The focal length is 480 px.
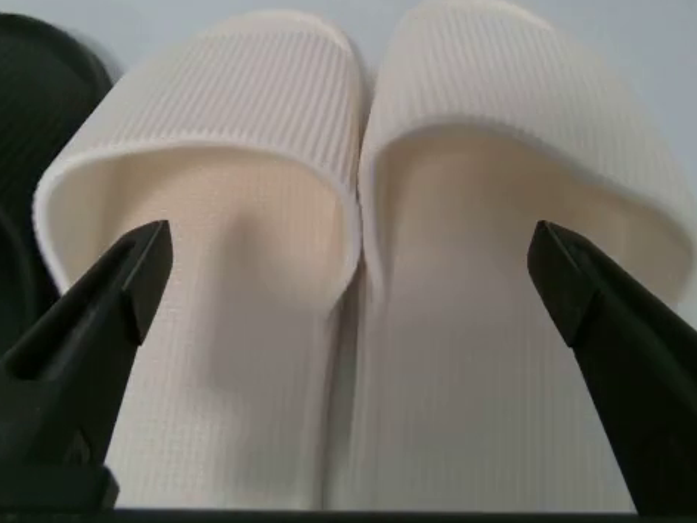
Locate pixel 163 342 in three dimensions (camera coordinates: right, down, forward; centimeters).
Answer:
(-6.4, 2.8, 16.3)

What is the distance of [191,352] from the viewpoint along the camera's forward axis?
16.1 centimetres

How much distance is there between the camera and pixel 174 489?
0.477ft

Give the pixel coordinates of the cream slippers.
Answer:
[471, 158]

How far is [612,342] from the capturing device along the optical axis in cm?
10.0

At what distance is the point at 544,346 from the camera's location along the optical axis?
16.0 centimetres

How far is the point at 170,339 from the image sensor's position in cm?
16.3

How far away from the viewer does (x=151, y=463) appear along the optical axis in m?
0.15

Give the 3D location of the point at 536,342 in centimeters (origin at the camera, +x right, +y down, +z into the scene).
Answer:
(6.1, 2.6, 16.1)

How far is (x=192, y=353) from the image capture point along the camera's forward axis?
0.16 m

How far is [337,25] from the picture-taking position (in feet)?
0.59
